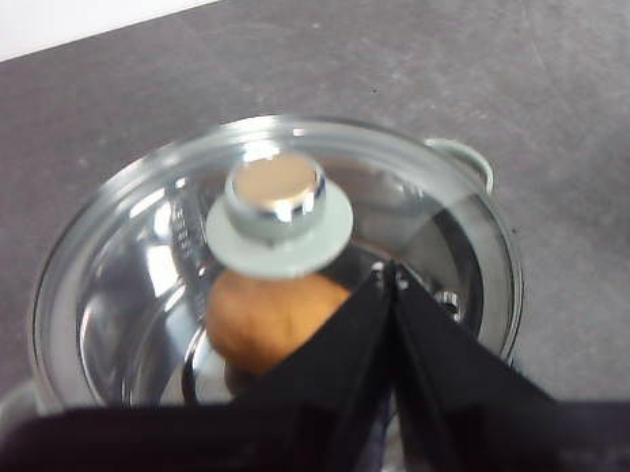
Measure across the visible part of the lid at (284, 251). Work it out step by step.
Real span ≈ 24.4 cm
Edges: (37, 291), (498, 217)
Span in the image = √((498 − 37)² + (291 − 217)²) = 467 px
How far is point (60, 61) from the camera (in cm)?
69.3
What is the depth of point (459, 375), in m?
0.085
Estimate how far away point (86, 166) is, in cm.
56.4
